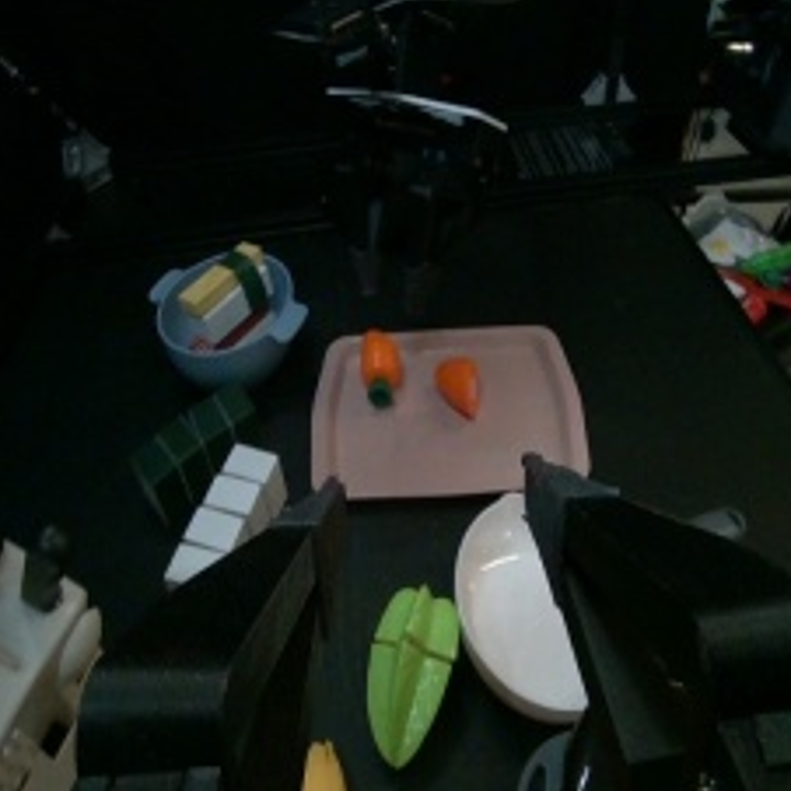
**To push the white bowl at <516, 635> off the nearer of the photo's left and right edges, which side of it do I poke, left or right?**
left

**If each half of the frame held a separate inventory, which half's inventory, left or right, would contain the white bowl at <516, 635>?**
right

